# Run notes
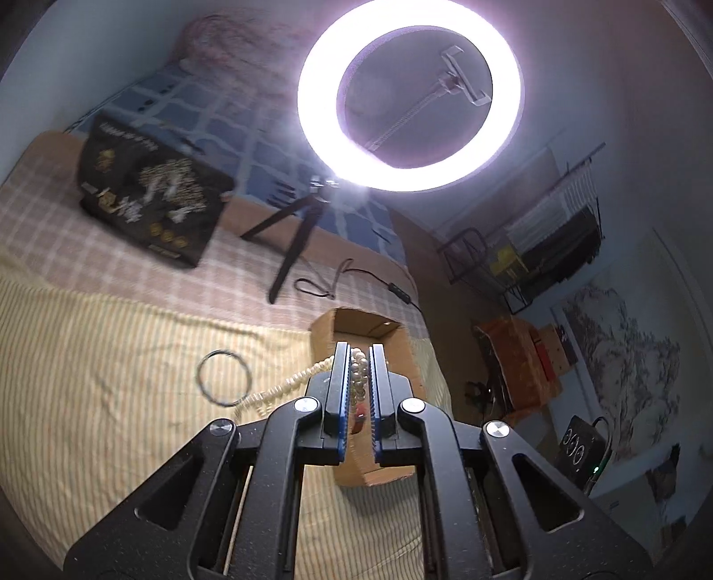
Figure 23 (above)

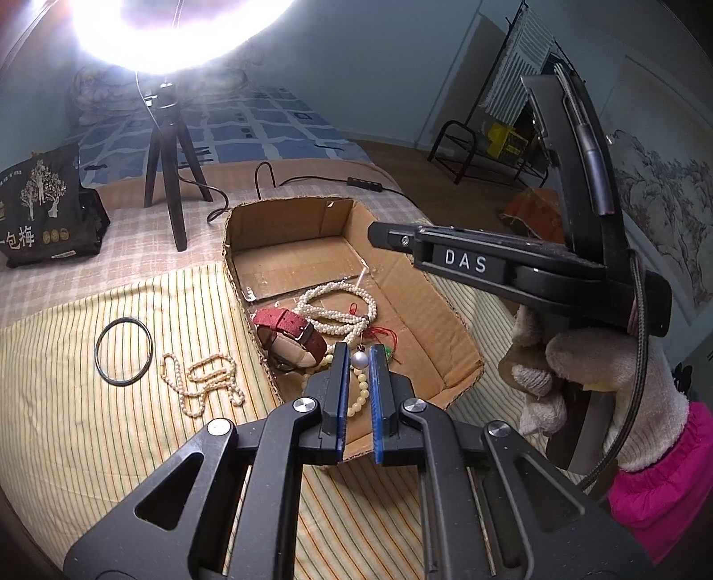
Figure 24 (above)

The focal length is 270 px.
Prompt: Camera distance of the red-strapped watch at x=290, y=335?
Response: Roughly 195 millimetres from the viewpoint.

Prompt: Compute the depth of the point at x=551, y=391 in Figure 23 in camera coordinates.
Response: Roughly 1523 millimetres from the viewpoint.

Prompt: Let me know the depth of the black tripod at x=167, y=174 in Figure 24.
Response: That's 249 millimetres.

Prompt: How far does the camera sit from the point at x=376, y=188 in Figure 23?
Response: 352 millimetres.

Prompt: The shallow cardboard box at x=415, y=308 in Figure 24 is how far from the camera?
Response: The shallow cardboard box at x=415, y=308 in Figure 24 sits about 293 millimetres away.

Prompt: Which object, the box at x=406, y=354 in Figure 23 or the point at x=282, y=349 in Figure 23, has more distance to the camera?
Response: The box at x=406, y=354 in Figure 23 sits farther back.

